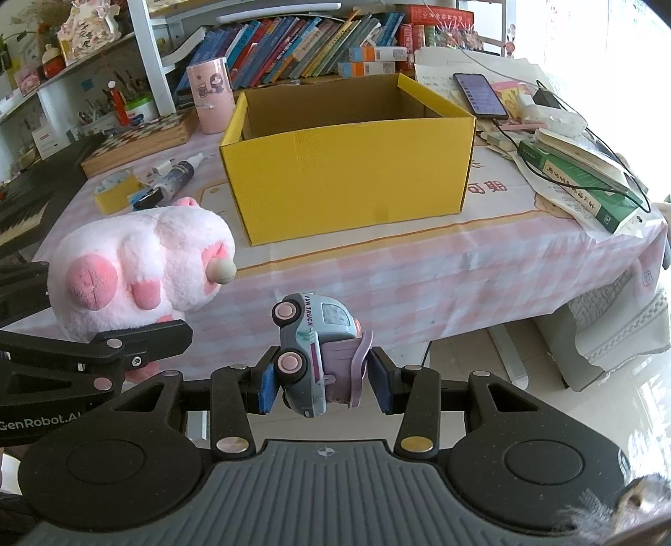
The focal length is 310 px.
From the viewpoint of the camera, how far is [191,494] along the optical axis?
4.1 centimetres

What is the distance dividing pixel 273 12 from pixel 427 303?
75.8 centimetres

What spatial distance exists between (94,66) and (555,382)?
1.99 m

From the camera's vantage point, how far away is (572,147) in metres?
0.34

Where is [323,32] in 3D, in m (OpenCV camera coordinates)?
(0.001, -0.643, 0.637)

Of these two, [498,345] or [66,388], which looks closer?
[66,388]

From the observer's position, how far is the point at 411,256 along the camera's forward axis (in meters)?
0.30

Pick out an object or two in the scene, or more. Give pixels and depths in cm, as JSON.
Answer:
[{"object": "small toy truck", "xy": [315, 357], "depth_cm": 12.2}, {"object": "pig", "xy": [139, 269], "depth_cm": 11.3}, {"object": "box", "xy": [348, 177], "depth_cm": 28.2}]

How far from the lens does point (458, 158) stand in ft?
0.92

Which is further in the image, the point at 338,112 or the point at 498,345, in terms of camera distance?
the point at 498,345

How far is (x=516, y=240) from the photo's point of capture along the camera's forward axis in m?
0.30

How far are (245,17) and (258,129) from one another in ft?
1.46

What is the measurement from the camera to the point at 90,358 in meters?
0.09

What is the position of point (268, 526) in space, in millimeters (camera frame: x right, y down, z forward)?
(-8, 38, 36)

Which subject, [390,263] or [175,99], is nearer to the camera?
[390,263]

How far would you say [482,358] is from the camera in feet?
3.23

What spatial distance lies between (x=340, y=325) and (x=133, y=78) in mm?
1071

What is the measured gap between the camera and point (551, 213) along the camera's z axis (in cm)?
32.7
